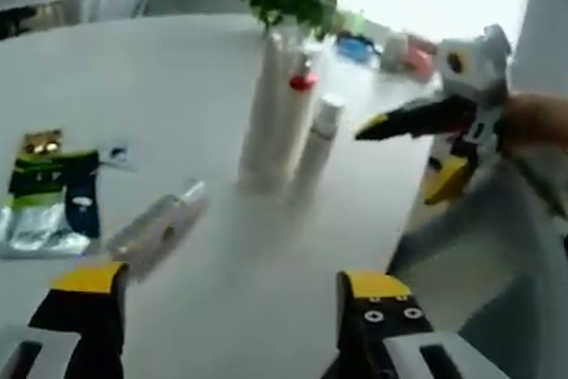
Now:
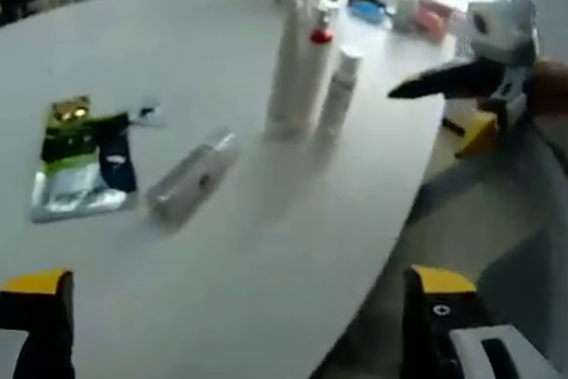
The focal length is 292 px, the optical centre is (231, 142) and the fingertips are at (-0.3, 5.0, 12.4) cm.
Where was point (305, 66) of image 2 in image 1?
[283, 114]
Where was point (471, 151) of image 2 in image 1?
[443, 196]
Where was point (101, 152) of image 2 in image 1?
[68, 192]
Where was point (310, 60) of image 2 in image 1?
[288, 108]
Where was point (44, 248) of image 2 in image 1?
[6, 287]
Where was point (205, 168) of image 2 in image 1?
[169, 220]
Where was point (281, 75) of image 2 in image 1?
[257, 123]
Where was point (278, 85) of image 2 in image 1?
[254, 134]
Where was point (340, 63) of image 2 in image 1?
[320, 112]
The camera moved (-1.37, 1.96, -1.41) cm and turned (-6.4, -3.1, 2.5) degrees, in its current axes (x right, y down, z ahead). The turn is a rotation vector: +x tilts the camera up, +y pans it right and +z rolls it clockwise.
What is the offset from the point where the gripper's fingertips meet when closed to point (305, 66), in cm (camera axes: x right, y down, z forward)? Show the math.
Match in image 1: (283, 114)
Lens distortion: too large to triangulate
Depth by eye ≈ 32.8 cm
Right of the camera ≈ 8.8 cm
Down from the camera ≈ -9.0 cm
From the fingertips = (right, down, depth) - fingertips = (8.8, -9.0, 32.8) - (-0.3, 5.0, 12.4) = (9.1, -14.0, 20.4) cm
Between the fingers? no
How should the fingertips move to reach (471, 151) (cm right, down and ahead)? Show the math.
Match in image 1: (443, 196)
Lens distortion: too large to triangulate
Depth by eye ≈ 19.0 cm
Right of the camera ≈ 21.0 cm
Down from the camera ≈ 0.7 cm
From the fingertips = (right, down, depth) - fingertips = (21.0, 0.7, 19.0) - (-0.3, 5.0, 12.4) = (21.3, -4.3, 6.6) cm
Between the fingers? no
